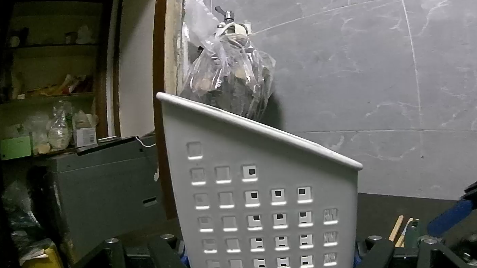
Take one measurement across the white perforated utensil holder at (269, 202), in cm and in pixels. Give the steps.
Physical size ~ 7.4 cm
Edge pixels: (175, 195), (357, 192)
Size in the image = sqrt((357 - 175)**2 + (195 - 192)**2) = 182 px
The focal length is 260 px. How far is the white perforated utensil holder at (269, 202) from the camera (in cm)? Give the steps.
Depth = focal length * physical size / size in the image = 260 * 7.4 / 182 = 10.6 cm
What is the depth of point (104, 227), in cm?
85.5
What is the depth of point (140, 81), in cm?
124.0
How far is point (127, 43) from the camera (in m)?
1.316
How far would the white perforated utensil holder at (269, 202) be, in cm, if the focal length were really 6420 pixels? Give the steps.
Depth = focal length * physical size / size in the image = 6420 * 7.4 / 182 = 261.0 cm
